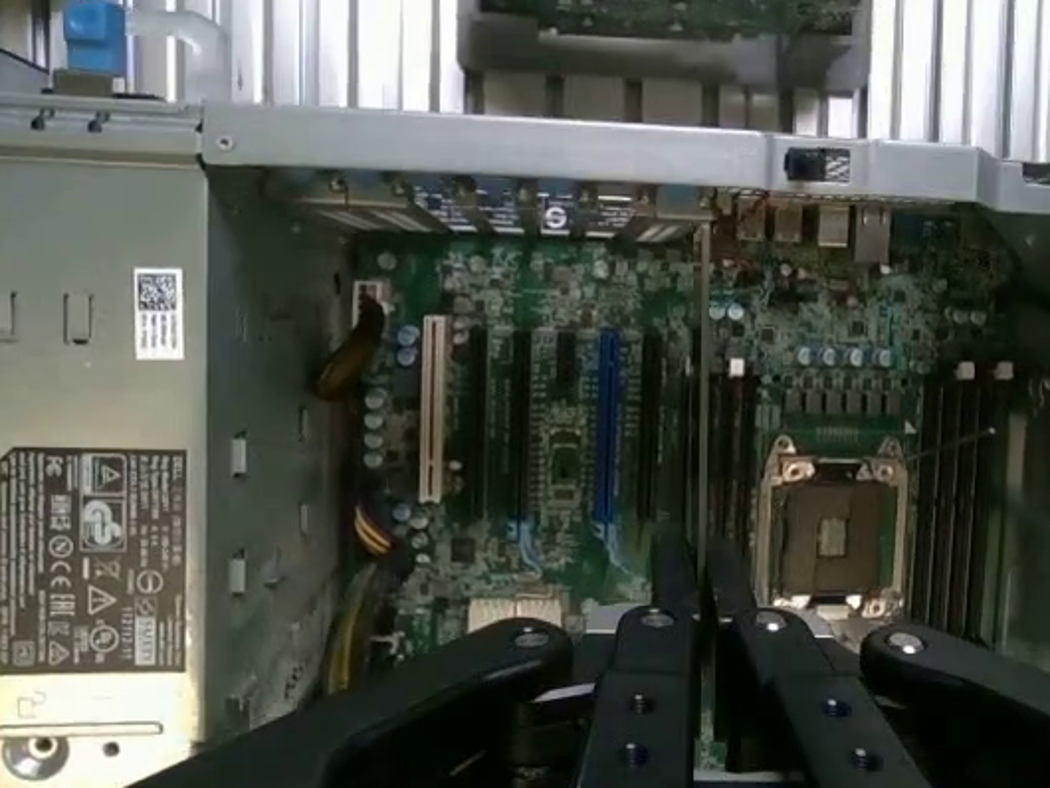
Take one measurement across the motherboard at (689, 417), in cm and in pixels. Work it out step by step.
True size ≈ 28.1 cm
Edge pixels: (354, 450), (924, 394)
Size in pixels = √((924 − 354)² + (450 − 394)²) = 573 px
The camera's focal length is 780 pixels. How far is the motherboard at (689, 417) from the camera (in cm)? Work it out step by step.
Depth = focal length × true size ÷ size in pixels = 780 × 28.1 ÷ 573 = 38.3 cm
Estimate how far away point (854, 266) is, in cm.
38.7
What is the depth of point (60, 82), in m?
0.212
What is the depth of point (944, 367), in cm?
39.4
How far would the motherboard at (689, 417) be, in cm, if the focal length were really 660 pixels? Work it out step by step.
Depth = focal length × true size ÷ size in pixels = 660 × 28.1 ÷ 573 = 32.4 cm
